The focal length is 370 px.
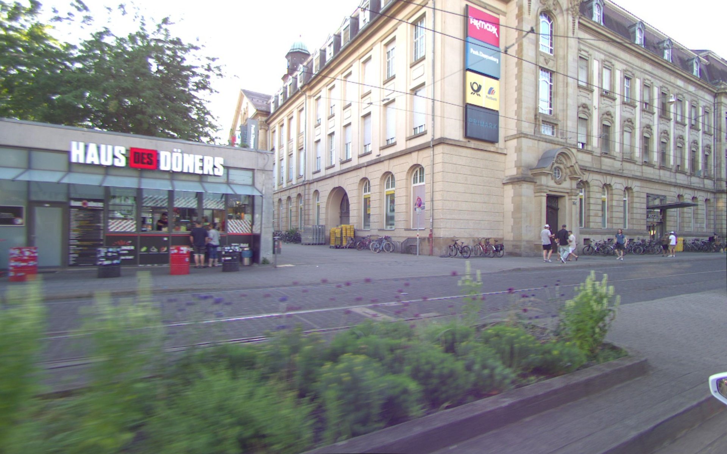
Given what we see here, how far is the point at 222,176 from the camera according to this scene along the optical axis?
15233mm

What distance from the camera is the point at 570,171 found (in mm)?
25839

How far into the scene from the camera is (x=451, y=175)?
75.3 feet

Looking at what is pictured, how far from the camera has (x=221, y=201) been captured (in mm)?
15225

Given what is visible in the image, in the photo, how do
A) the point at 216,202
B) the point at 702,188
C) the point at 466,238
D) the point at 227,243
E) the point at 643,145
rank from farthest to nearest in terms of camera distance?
1. the point at 702,188
2. the point at 643,145
3. the point at 466,238
4. the point at 216,202
5. the point at 227,243

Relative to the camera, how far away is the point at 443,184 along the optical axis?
22650 millimetres

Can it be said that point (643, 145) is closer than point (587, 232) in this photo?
No

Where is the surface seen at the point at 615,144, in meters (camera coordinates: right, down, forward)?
(21.12, -6.95, 31.58)

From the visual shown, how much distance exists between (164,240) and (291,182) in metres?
30.9

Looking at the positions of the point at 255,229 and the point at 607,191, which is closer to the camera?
the point at 255,229

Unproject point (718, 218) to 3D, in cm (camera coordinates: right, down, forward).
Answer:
(3901, -114, 4134)

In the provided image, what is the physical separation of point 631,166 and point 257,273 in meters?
34.9

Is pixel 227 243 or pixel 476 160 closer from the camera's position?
pixel 227 243

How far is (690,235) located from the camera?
38.5 meters

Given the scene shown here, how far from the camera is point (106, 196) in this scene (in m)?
13.4

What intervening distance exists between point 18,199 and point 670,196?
48.2 meters

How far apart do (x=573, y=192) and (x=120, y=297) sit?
28.2 m

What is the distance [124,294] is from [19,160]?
27.3 feet

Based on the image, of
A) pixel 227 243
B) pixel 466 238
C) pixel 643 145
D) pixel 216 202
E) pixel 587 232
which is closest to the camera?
pixel 227 243

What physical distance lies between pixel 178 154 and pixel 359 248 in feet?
43.8

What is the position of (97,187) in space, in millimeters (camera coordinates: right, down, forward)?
(-9468, -1437, 13113)

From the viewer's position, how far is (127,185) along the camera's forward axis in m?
13.6

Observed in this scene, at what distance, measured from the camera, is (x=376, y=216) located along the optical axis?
28.7 m
